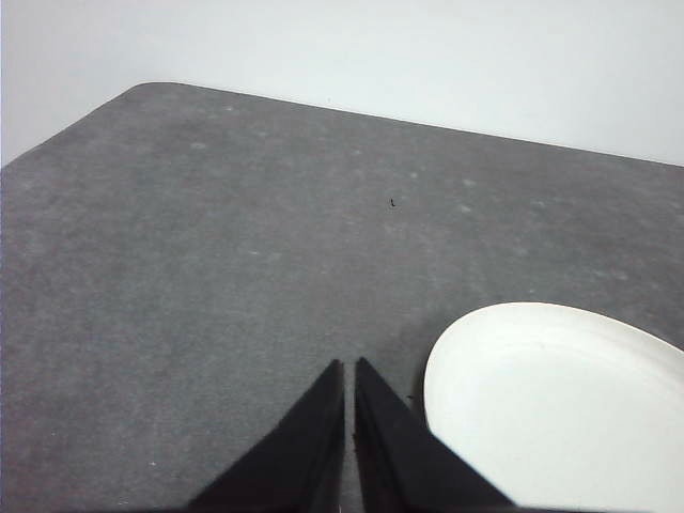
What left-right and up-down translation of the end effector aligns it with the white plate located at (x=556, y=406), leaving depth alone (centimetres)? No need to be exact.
Shift 12 cm right and 11 cm down.
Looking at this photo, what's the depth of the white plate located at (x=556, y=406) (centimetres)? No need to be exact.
29 cm or so.
